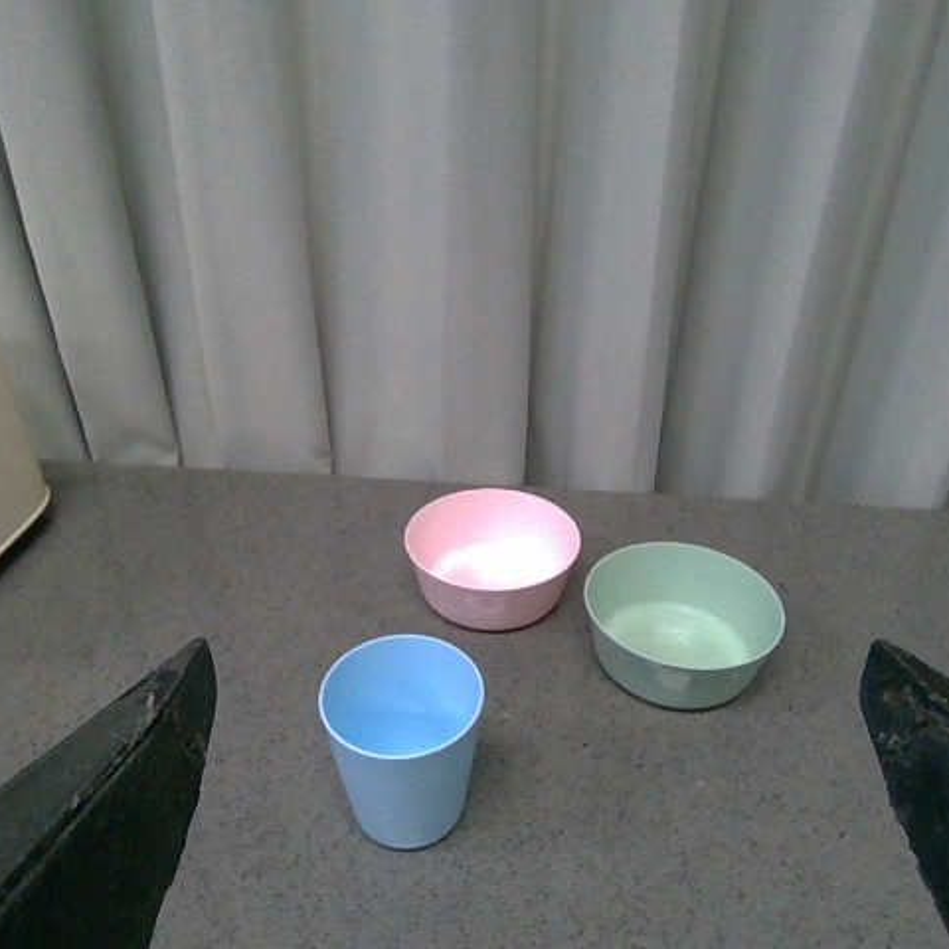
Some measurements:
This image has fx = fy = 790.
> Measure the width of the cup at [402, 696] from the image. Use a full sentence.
The width across the cup at [402, 696] works out to 7.1 cm.
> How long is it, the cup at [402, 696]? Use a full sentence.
The object referred to as the cup at [402, 696] is roughly 10.1 cm long.
